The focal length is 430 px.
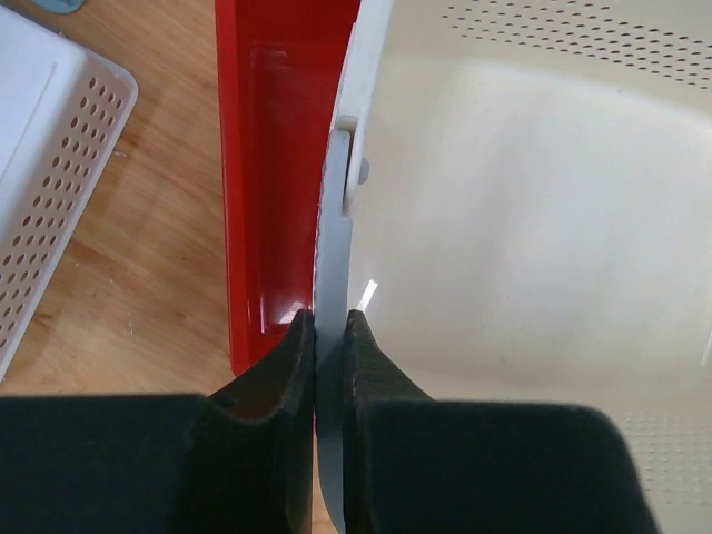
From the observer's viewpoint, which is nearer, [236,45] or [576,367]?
[576,367]

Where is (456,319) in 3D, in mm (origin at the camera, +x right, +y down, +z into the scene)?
(58, 31, 243)

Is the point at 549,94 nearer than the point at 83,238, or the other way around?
the point at 549,94

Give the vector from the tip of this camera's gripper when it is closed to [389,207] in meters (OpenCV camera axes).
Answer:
(0.026, -0.049, 0.075)

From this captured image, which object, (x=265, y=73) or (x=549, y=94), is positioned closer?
(x=549, y=94)

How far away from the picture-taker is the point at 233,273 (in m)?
0.303

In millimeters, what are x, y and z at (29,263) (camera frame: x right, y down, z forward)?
(-240, -1, 317)

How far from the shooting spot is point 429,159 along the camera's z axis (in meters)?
0.225

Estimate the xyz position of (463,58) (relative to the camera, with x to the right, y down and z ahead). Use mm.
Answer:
(55, -103, 214)

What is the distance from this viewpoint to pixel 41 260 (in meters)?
0.335

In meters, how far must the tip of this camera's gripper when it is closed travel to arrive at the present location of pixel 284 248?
0.244

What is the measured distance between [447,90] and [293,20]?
16.8 centimetres

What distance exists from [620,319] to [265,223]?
0.901ft

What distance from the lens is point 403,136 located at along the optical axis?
0.218 m

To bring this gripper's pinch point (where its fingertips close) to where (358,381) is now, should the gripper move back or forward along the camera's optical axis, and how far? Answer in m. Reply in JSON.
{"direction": "back", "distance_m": 0.064}

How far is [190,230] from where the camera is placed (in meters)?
0.370

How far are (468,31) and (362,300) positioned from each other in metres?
0.140

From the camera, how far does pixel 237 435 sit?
0.143 feet

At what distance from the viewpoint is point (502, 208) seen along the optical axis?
0.235 metres

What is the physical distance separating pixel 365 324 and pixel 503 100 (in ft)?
0.523

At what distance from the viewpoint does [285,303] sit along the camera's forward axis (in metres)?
0.388

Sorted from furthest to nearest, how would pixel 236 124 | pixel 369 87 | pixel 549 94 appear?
pixel 236 124
pixel 549 94
pixel 369 87

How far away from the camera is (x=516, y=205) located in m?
0.236

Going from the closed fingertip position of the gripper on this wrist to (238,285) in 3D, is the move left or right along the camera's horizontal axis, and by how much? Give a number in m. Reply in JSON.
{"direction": "left", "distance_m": 0.074}

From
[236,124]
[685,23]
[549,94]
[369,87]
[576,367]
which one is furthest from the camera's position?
[236,124]

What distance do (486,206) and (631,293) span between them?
10.5cm
